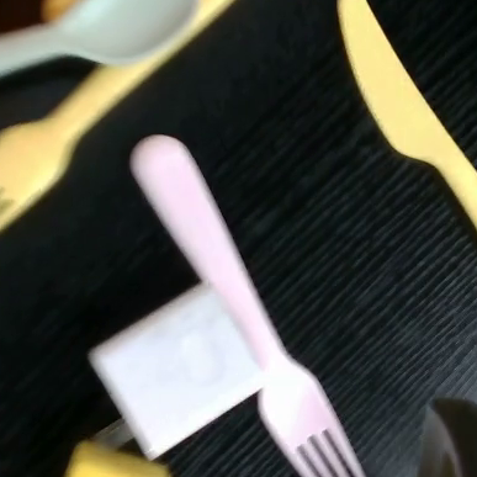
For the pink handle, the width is 19 mm.
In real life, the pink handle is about 103 mm long.
